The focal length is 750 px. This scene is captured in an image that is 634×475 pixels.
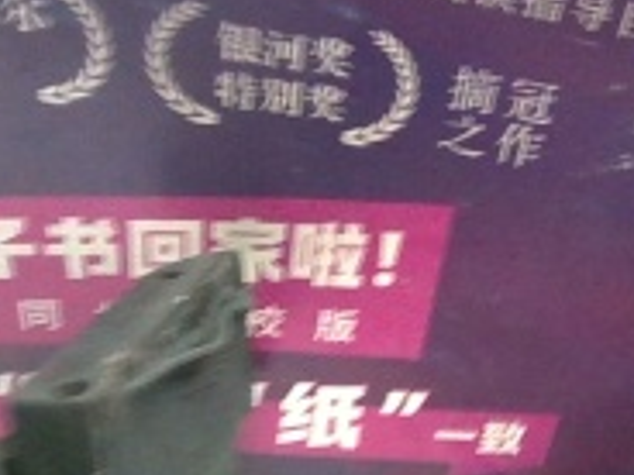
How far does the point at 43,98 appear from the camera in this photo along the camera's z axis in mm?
103

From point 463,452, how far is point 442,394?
12mm

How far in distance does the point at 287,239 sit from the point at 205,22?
3.1 cm

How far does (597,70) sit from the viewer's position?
9.4cm

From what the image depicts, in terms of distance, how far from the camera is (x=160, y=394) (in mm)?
75

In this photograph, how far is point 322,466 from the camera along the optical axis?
0.123 metres

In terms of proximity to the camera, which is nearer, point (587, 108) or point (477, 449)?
point (587, 108)

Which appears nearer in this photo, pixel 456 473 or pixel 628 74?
pixel 628 74

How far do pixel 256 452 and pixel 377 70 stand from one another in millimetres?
64

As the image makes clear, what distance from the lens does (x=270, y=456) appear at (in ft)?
0.403

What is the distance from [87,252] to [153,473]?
0.045m

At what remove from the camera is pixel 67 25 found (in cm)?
9.9

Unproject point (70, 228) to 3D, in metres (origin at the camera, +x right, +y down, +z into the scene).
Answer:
(-0.033, -0.001, 0.110)

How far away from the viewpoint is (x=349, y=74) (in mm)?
98

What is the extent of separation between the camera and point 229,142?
0.338 ft

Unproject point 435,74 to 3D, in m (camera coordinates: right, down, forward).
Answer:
(0.016, -0.021, 0.096)

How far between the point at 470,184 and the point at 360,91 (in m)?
0.020

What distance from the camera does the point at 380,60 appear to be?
0.096 meters

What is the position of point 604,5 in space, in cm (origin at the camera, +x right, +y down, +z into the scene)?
(3.6, -2.9, 9.0)

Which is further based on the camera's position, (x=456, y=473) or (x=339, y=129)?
(x=456, y=473)
